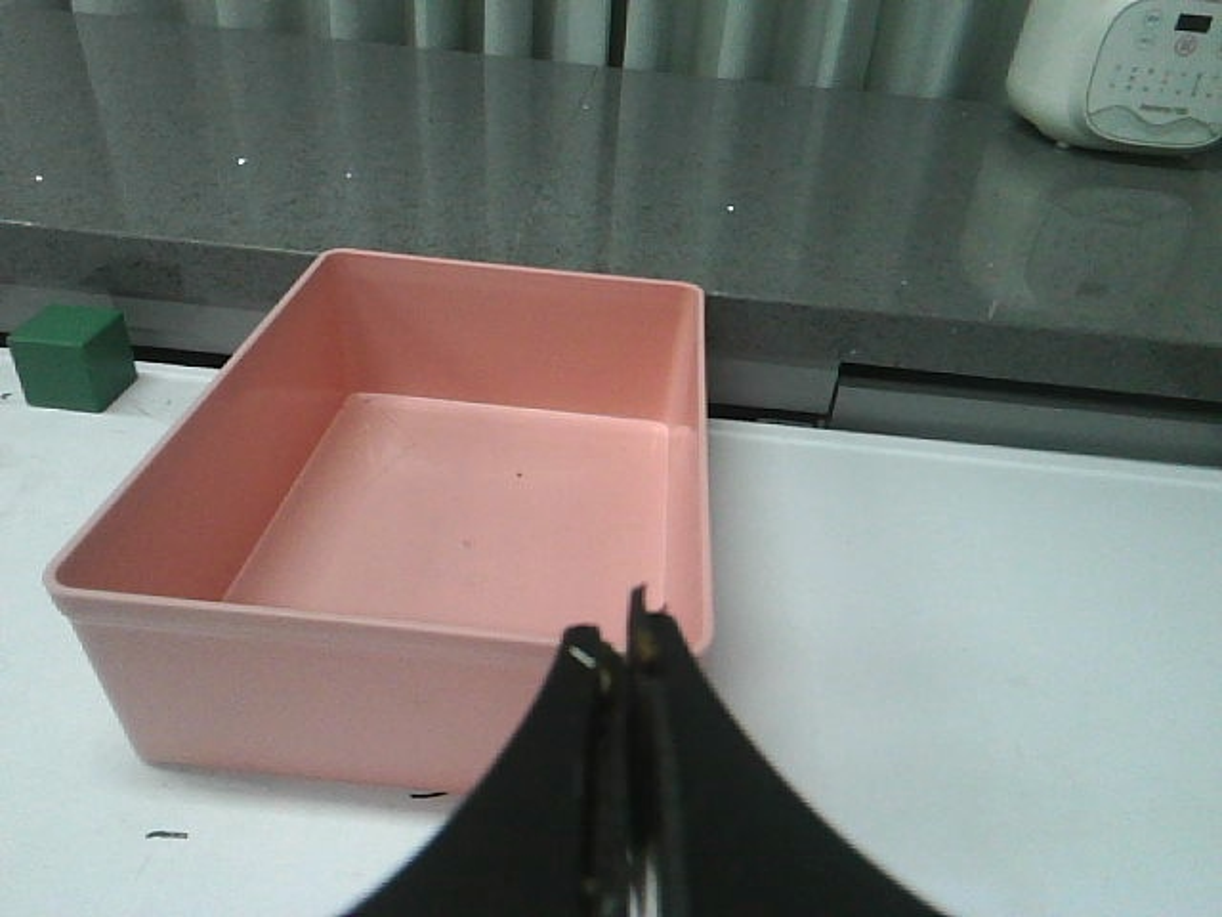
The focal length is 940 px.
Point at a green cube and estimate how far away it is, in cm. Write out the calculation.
Position in the image: (73, 362)
Edges: (71, 306), (71, 407)
Apparent size = 407 - 306 = 101 px
True size ~ 6.5 cm
Depth = focal length * true size / apparent size = 940 * 6.5 / 101 = 60.5 cm
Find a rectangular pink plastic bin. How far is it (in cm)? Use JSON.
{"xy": [440, 469], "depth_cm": 57.0}
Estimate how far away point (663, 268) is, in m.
0.63
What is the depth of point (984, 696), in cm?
45.5
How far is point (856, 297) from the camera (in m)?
0.61
